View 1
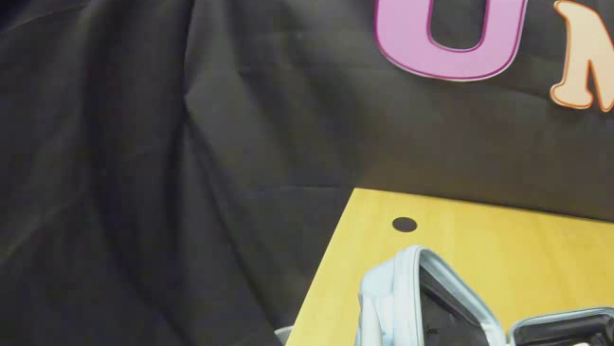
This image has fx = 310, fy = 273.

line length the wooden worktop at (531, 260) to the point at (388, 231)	30.7 cm
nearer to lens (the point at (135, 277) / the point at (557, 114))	the point at (557, 114)
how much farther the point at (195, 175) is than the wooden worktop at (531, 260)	24.0 cm
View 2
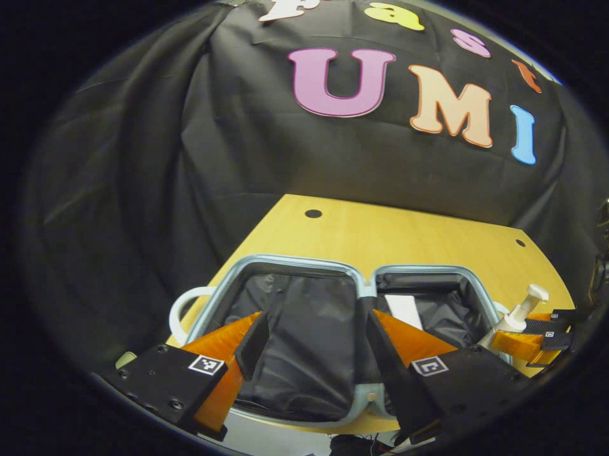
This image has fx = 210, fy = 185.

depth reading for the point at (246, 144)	63.2 cm
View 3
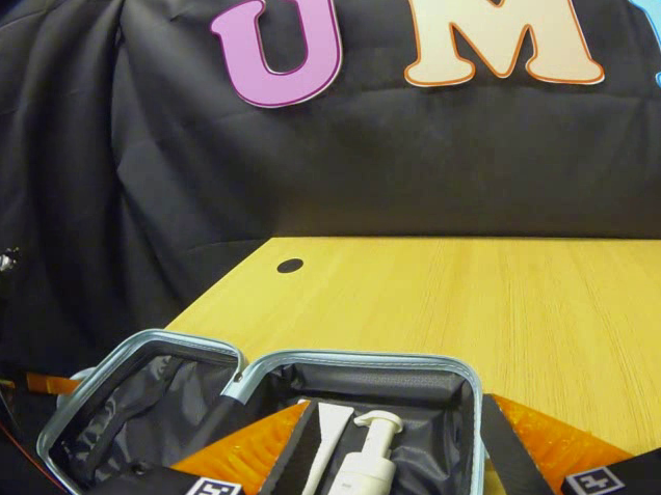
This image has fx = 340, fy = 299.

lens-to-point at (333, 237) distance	73.4 cm
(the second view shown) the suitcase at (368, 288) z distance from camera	28.1 cm
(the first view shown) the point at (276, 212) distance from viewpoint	81.3 cm
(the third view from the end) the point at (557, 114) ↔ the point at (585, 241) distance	35.4 cm
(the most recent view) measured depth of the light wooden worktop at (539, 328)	36.4 cm
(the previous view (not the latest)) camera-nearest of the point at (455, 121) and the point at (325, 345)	the point at (325, 345)
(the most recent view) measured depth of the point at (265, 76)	59.9 cm
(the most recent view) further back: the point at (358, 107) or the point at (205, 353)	the point at (358, 107)
